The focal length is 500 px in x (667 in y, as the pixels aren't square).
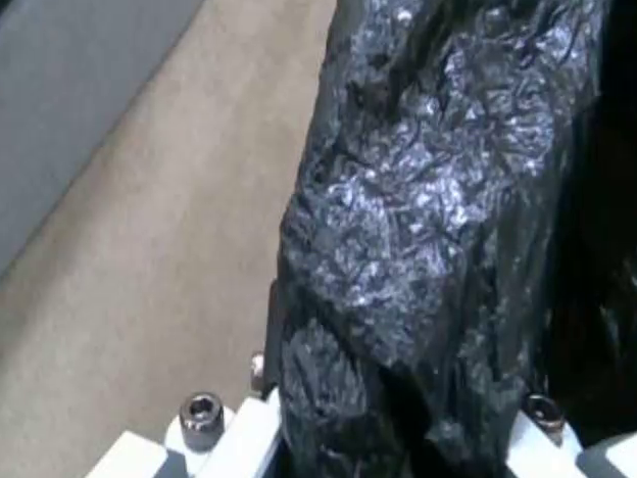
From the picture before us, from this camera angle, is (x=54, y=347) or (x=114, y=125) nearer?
(x=54, y=347)

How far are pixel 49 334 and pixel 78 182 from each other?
15.7cm

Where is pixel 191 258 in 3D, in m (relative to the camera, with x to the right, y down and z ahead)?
(-0.145, 0.017, 0.564)

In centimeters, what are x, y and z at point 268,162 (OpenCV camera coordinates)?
(-6.1, -7.0, 61.6)

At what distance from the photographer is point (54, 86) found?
1.782 ft

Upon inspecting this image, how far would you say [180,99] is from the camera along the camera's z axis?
2.198ft

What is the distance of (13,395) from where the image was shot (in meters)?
0.502

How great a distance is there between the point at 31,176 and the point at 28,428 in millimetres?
210

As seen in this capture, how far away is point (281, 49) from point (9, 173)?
1.190 ft

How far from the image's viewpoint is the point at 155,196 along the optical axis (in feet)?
1.979

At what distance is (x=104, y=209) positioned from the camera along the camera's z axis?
0.598m

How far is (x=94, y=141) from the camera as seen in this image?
62.2 cm

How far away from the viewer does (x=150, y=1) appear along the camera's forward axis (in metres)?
0.647

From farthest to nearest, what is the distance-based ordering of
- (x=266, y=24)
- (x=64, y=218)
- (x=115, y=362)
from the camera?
(x=266, y=24)
(x=64, y=218)
(x=115, y=362)

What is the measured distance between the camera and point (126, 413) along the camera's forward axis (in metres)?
0.492

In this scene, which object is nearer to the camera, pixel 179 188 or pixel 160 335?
pixel 160 335

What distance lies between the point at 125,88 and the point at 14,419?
33.0cm

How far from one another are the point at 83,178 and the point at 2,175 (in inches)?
4.26

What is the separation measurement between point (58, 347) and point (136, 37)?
30.9 cm

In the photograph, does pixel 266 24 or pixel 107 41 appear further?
pixel 266 24

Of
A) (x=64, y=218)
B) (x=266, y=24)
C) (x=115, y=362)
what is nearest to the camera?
(x=115, y=362)

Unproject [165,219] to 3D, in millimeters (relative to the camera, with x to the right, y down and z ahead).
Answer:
(-182, -18, 589)

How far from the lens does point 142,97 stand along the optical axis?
673 millimetres
